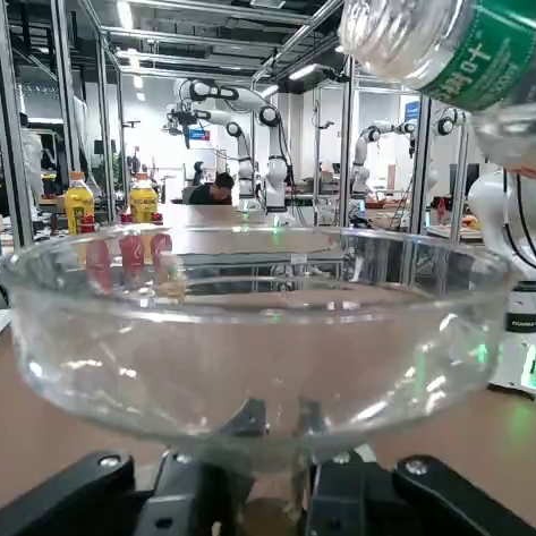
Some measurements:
Q1. How far across, left or right, is the drink at (474, 57) from the jaws? Answer in a sentence.
A1. I need to move sideways to line up with the drink at (474, 57), and the move is 0.108 m right.

Q2. In the approach direction, what's the distance between the fingertips and the drink at (474, 57)? Answer in a sentence.
A2. Ignoring sideways offset, the drink at (474, 57) is ahead of the fingertips along the gripper's pointing direction by 0.132 m.

